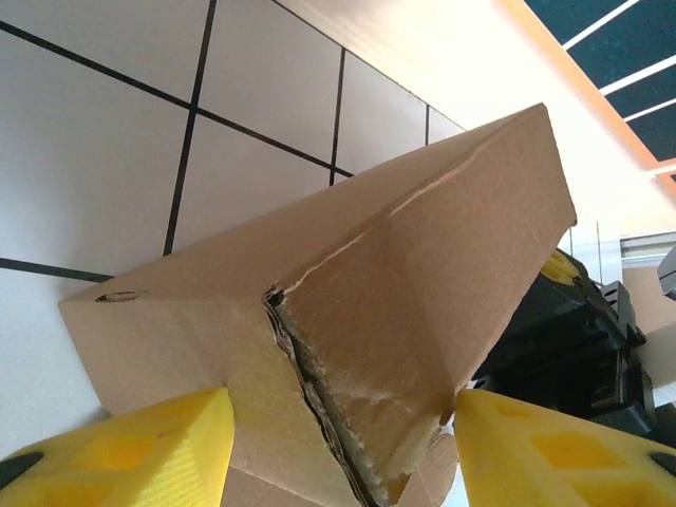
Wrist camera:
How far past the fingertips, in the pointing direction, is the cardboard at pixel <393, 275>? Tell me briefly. 0.011 m from the fingertips.
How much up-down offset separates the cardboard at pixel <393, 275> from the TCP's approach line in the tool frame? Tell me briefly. Just 0.028 m up.
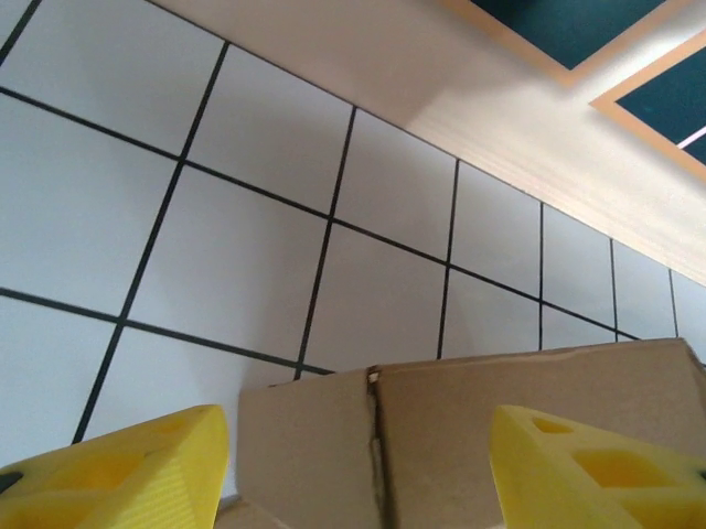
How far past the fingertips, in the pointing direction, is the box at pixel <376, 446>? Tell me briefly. 0.016 m from the fingertips.
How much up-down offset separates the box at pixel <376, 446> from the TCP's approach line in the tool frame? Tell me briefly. Just 0.025 m down.
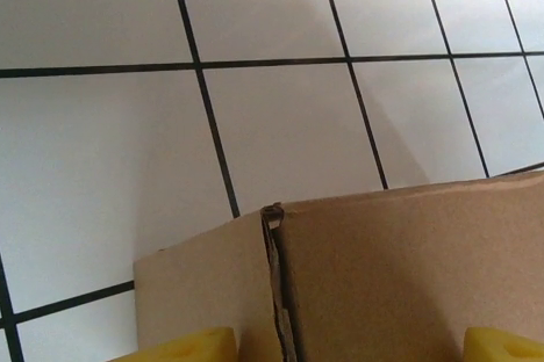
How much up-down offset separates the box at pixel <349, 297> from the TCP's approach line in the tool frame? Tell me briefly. Just 0.014 m up.
